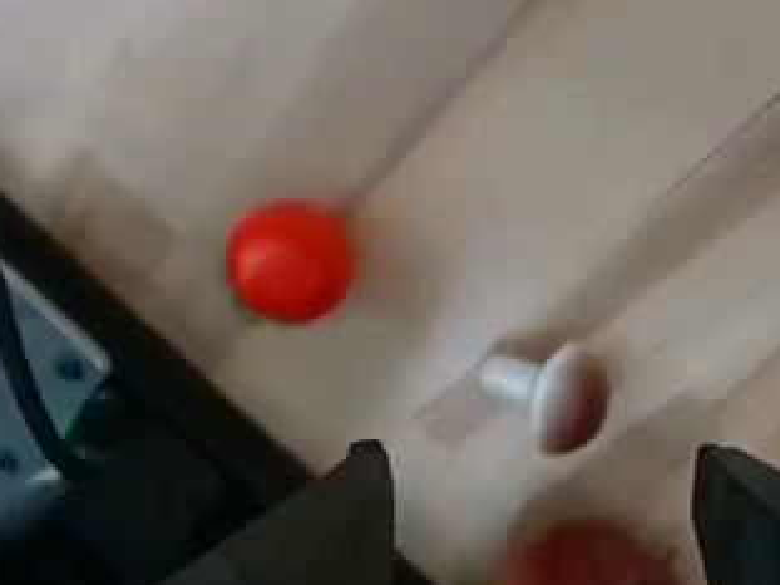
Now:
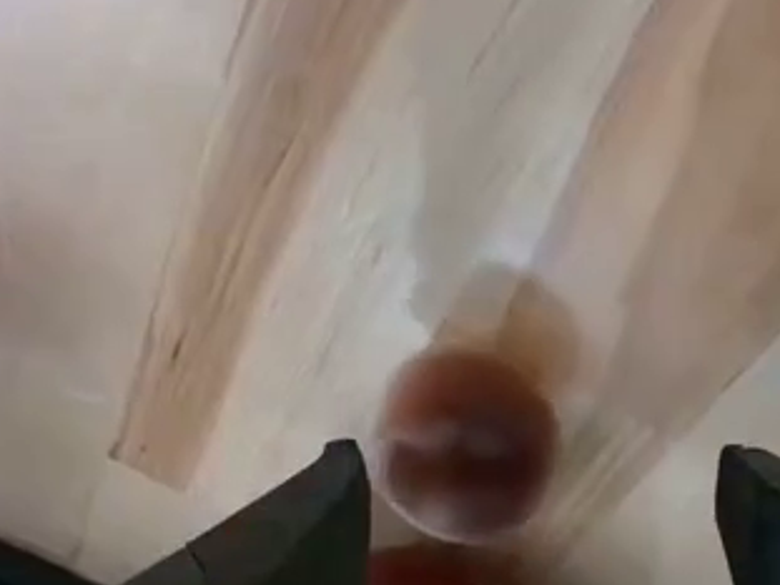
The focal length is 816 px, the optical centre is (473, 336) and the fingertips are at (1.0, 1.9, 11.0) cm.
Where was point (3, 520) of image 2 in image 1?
[305, 441]
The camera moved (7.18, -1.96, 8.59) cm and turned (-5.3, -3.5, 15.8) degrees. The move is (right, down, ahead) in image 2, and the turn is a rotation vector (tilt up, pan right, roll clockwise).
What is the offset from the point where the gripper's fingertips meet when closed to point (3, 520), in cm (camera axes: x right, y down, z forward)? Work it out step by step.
Same point in image 1: (305, 441)
Lens distortion: small
Without the rotation = (305, 441) rotated by (5.3, 3.5, -15.8) degrees = (381, 399)
Disparity in x = 381 - 3 = 378 px
Pixels from centre = 381 - 473 = -92 px
Depth = (focal length * move right - pixels from centre * move ahead) / disparity = (816 * 7.18 - (-92) * 8.59) / 378 = (5858.88 - (-790.28)) / 378 = 6649.16 / 378 = 17.6 cm
Right of the camera ~ -10.3 cm
Down from the camera ~ 4.0 cm
From the fingertips = (right, down, depth) - fingertips = (-10.3, 4.0, 17.6) - (1.0, 1.9, 11.0) = (-11.3, 2.1, 6.6) cm
Between the fingers? no
